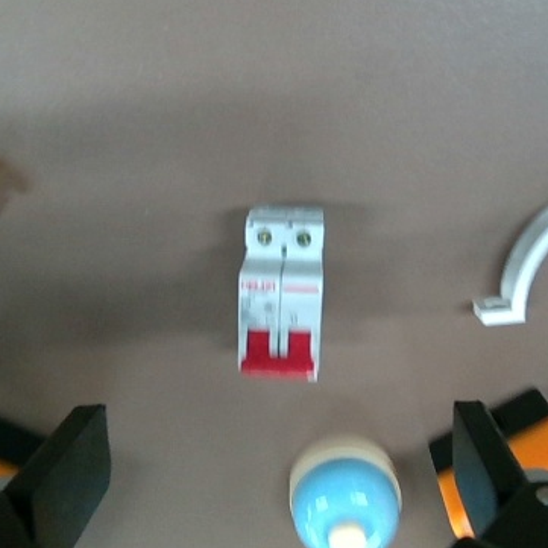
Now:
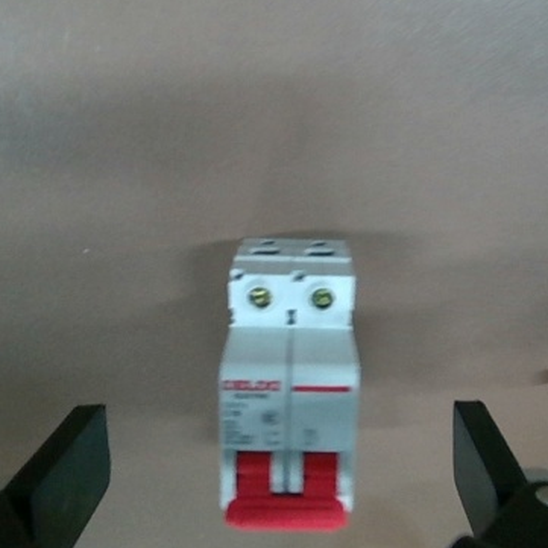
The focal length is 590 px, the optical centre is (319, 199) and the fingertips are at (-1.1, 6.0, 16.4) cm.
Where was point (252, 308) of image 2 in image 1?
[260, 245]
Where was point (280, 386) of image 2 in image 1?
[275, 287]
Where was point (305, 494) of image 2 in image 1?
[290, 357]
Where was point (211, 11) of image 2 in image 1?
[236, 52]
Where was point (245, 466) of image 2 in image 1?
[253, 339]
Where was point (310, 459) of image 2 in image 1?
[293, 336]
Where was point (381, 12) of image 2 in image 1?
[349, 55]
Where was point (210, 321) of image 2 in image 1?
[231, 263]
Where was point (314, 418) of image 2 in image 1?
[296, 306]
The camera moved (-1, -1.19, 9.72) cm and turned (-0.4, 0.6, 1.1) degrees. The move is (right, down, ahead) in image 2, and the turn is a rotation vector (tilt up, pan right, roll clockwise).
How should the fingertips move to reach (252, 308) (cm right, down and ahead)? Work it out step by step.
In image 1: (260, 245)
Lens distortion: small
Without the rotation = (260, 245) rotated by (0.4, -0.6, -1.1) degrees = (255, 242)
Disparity in y = 242 - 308 = -66 px
Pixels from centre = 242 - 199 = 43 px
Depth = (focal length × move down - pixels from centre × move ahead) / disparity = (590 × (-1.19) - 43 × 9.72) / (-66) = (-702.1 - 417.96) / (-66) = -1120.06 / (-66) = 17.0 cm
Right of the camera = (x - centre x) × depth / focal length = (252 - 319) × 17.0 / 590 = -1.9 cm
Down from the camera = (y - centre y) × depth / focal length = (308 - 199) × 17.0 / 590 = 3.1 cm
Offset = (right, down, depth) - fingertips = (-1.9, 3.1, 17.0) - (-1.1, 6.0, 16.4) = (-0.8, -2.9, 0.6) cm
Would the fingertips close on that exact spot? no
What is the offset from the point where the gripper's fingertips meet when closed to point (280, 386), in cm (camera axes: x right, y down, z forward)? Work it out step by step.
In image 1: (275, 287)
Lens distortion: small
Without the rotation = (275, 287) rotated by (0.4, -0.6, -1.1) degrees = (270, 284)
Disparity in y = 284 - 386 = -102 px
Pixels from centre = 284 - 199 = 85 px
Depth = (focal length × move down - pixels from centre × move ahead) / disparity = (590 × (-1.19) - 85 × 9.72) / (-102) = (-702.1 - 826.2) / (-102) = -1528.3 / (-102) = 15.0 cm
Right of the camera = (x - centre x) × depth / focal length = (280 - 319) × 15.0 / 590 = -1.0 cm
Down from the camera = (y - centre y) × depth / focal length = (386 - 199) × 15.0 / 590 = 4.8 cm
Offset = (right, down, depth) - fingertips = (-1.0, 4.8, 15.0) - (-1.1, 6.0, 16.4) = (0.1, -1.2, -1.4) cm
Would the fingertips close on that exact spot? maybe
